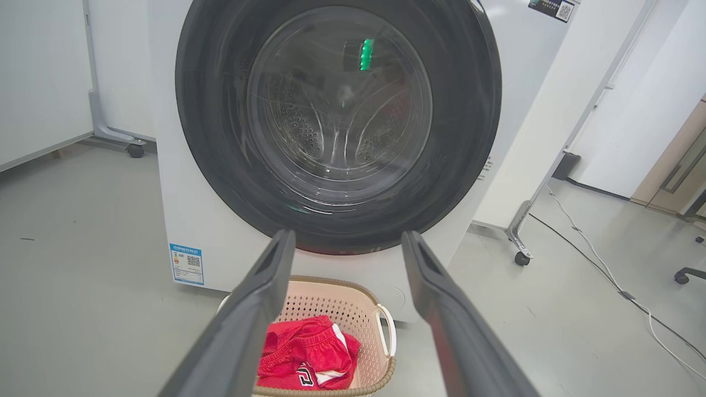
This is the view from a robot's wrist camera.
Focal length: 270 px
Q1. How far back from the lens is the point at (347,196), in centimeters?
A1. It's 49.2 centimeters away.

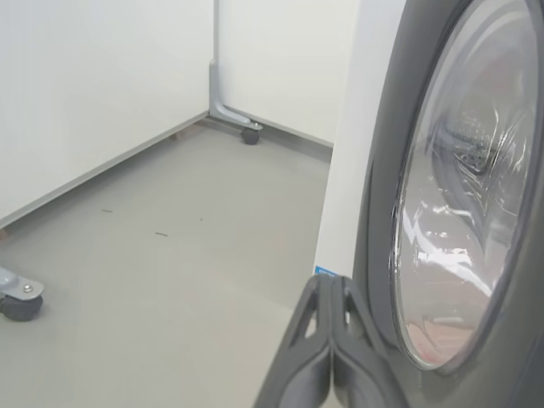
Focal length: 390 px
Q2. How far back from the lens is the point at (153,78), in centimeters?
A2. It's 111.1 centimeters away.

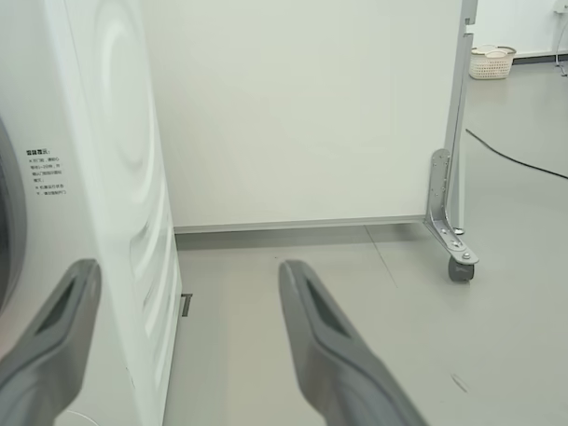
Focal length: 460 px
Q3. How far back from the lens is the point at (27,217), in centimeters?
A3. It's 38.0 centimeters away.

